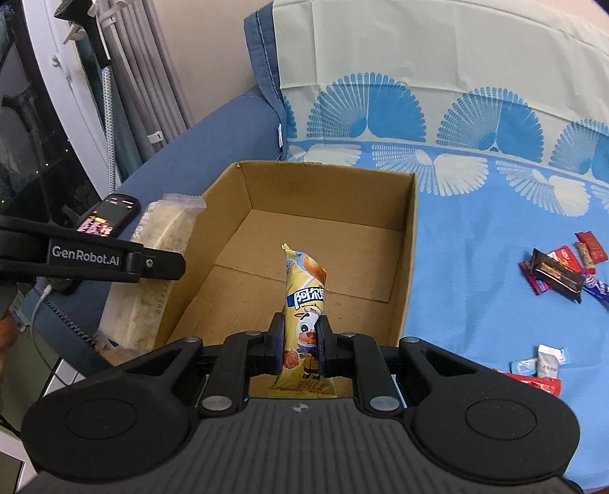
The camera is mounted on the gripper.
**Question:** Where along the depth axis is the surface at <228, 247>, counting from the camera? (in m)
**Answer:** 0.448

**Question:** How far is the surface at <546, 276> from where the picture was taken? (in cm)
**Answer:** 31.2

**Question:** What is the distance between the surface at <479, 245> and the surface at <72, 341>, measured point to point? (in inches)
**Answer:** 22.9

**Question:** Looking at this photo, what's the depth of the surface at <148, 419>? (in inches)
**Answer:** 1.8

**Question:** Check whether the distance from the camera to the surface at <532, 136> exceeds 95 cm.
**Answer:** no

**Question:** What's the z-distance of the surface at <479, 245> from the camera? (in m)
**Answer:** 0.403

